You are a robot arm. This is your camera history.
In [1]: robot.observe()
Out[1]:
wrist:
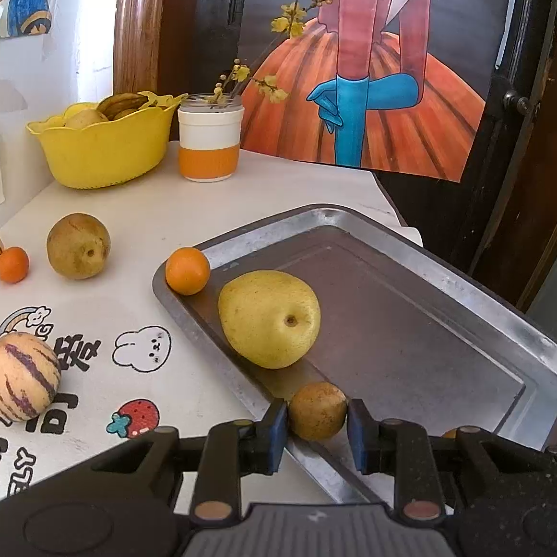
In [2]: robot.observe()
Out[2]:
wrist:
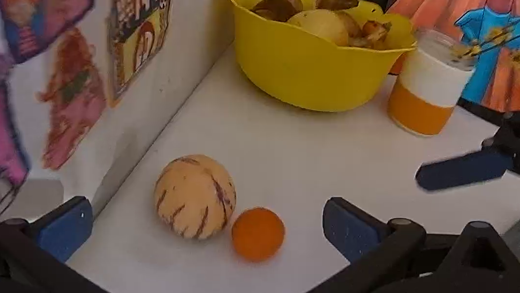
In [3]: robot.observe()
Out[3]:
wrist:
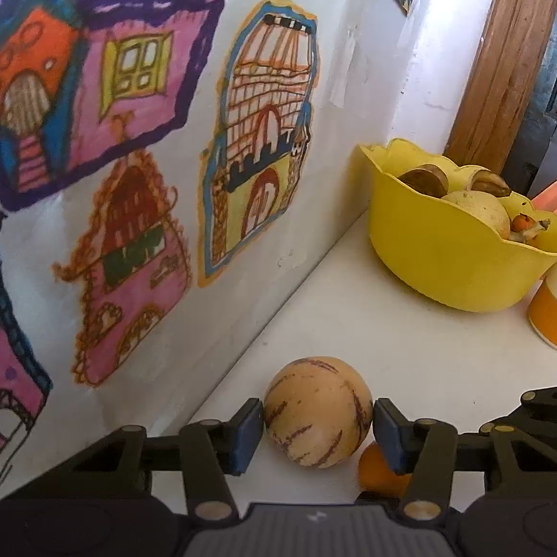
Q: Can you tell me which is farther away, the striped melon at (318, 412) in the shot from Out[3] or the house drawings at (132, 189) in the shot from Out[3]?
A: the striped melon
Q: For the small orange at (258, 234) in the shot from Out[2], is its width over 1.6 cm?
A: yep
